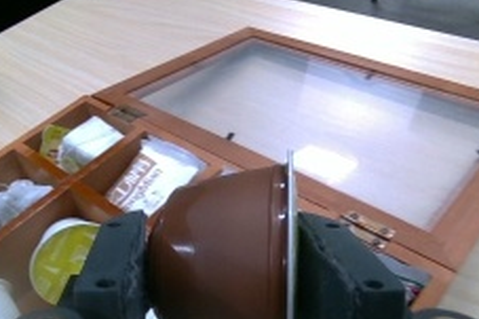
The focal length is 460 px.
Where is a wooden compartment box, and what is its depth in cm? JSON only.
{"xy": [414, 144], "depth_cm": 31.6}
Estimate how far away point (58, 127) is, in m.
0.32
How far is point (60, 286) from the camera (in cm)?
25.8
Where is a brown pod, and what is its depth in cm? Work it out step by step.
Location: (218, 239)
Edges: (148, 267), (285, 267)
Apparent size = 285 - 148 = 137 px
Real size ≈ 2.8 cm
Depth = focal length × real size / apparent size = 460 × 2.8 / 137 = 9.4 cm
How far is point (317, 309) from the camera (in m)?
0.08
